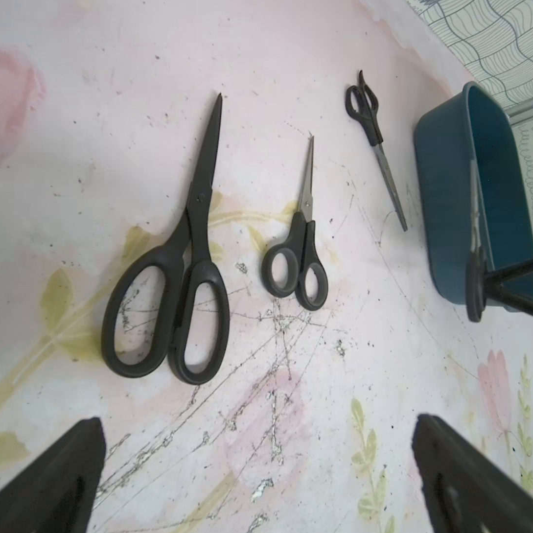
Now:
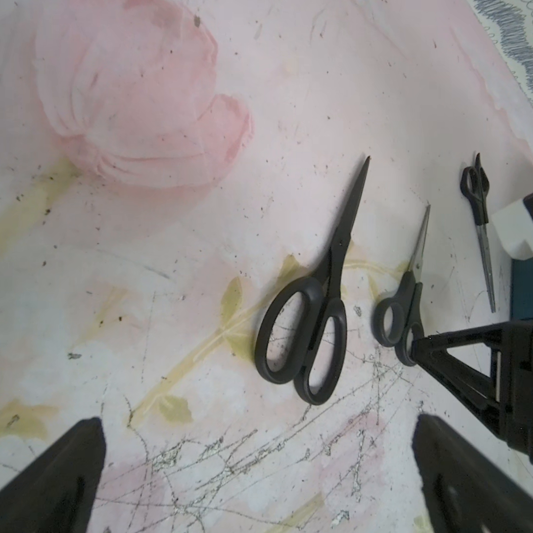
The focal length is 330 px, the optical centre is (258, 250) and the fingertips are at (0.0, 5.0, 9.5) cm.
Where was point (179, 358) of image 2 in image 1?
out of view
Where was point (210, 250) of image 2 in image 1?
[9, 246]
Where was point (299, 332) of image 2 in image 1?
[161, 311]
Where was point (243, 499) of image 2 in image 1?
[127, 515]
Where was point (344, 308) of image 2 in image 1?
[218, 269]
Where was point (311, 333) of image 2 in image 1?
[175, 308]
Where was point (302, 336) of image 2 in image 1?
[165, 314]
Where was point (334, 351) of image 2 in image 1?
[218, 319]
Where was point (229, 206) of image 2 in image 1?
[27, 186]
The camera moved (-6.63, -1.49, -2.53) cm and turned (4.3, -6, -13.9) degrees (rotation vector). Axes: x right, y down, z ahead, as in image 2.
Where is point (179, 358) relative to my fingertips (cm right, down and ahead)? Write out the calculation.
In image 1: out of view, so can't triangulate
Estimated depth ≈ 16.9 cm
Right of the camera ≈ -4.0 cm
Down from the camera ≈ 5.2 cm
Offset = (right, down, depth) - fingertips = (-4.0, 5.2, 16.9) - (0.0, 5.0, 9.5) = (-4.0, 0.2, 7.4) cm
If I closed now, would that point be between the fingertips? no
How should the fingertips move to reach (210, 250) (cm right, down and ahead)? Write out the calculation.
In image 1: (9, 246)
Lens distortion: small
With the camera's turn undone = (9, 246) rotated by (-4.3, 6, 13.9) degrees = (65, 219)
Disparity in x = 65 - 210 = -145 px
Pixels from centre = 65 - 258 = -193 px
Depth = (focal length · move right - pixels from centre · move ahead) / disparity = (330 · (-6.63) - (-193) · (-2.53)) / (-145) = (-2187.9 - 488.29) / (-145) = -2676.19 / (-145) = 18.5 cm
Right of the camera = (x - centre x) · depth / focal length = (210 - 258) · 18.5 / 330 = -2.7 cm
Down from the camera = (y - centre y) · depth / focal length = (250 - 250) · 18.5 / 330 = 0.0 cm
Offset = (right, down, depth) - fingertips = (-2.7, 0.0, 18.5) - (0.0, 5.0, 9.5) = (-2.7, -5.0, 9.0) cm
If I closed now, would that point be between the fingertips? no
